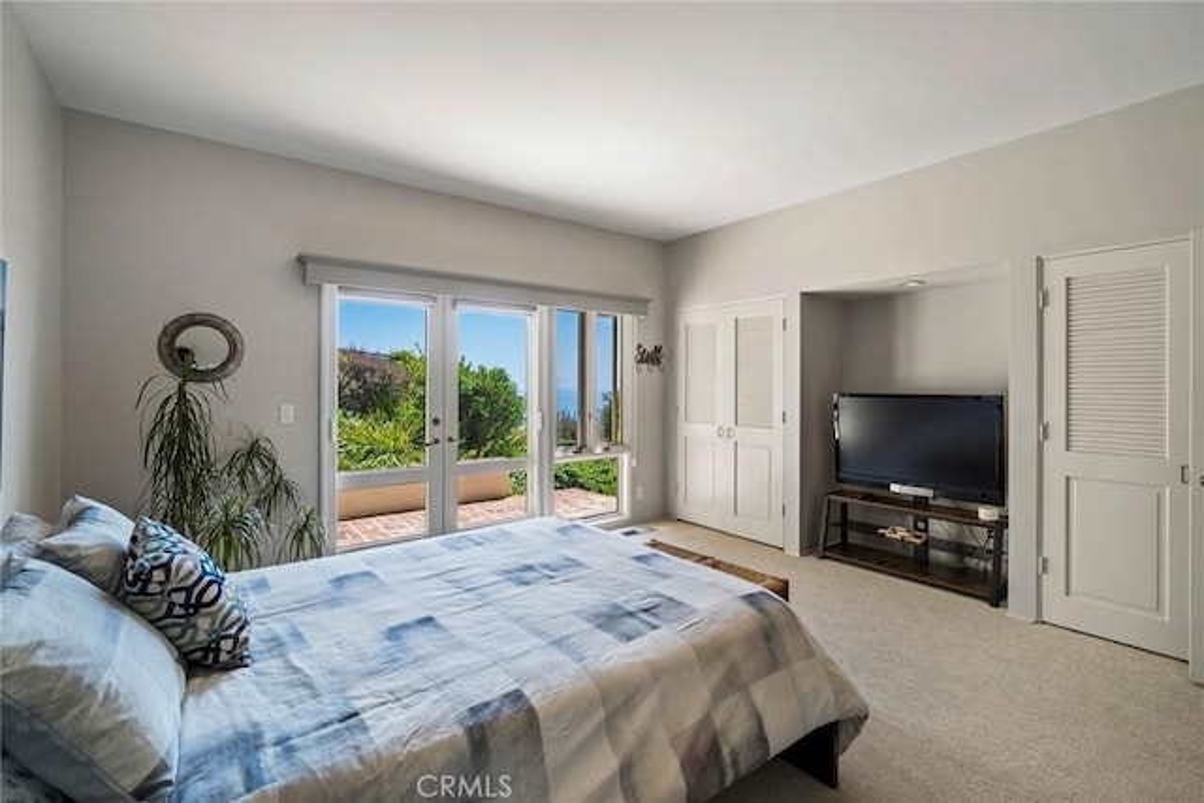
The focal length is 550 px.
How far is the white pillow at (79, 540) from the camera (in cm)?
138.2
